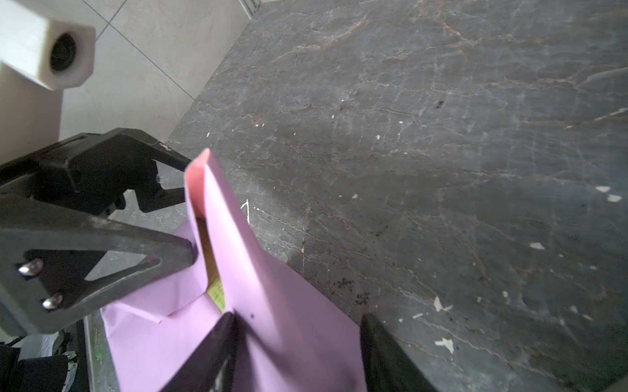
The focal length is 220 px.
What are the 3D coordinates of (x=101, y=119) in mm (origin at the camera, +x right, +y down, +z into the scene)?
(-475, -160, 470)

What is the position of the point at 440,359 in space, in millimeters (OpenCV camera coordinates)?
(89, 109, 164)

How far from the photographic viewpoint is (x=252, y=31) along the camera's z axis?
0.507m

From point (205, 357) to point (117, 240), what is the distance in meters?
0.074

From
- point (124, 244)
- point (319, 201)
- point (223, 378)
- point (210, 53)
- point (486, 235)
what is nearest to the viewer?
point (223, 378)

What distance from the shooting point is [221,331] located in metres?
0.080

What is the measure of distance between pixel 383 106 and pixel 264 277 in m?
0.247

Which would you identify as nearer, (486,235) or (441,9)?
(486,235)

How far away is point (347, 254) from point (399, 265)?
0.047 m

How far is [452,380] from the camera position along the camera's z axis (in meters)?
0.157

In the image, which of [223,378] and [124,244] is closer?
[223,378]

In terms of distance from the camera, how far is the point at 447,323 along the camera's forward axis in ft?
0.556

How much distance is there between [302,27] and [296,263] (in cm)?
39.9

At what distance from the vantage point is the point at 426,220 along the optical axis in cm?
20.1

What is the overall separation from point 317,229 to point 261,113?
0.744 feet

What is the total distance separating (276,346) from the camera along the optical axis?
0.070 m

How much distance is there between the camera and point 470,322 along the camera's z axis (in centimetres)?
16.5

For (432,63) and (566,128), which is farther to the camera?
(432,63)

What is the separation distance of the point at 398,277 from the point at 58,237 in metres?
0.215

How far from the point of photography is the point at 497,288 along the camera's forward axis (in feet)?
0.544

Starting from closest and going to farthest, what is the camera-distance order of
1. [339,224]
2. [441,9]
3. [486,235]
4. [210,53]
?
[486,235], [339,224], [441,9], [210,53]

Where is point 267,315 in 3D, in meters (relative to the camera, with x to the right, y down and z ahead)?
(-0.015, 0.036, 0.071)

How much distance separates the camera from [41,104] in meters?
0.115
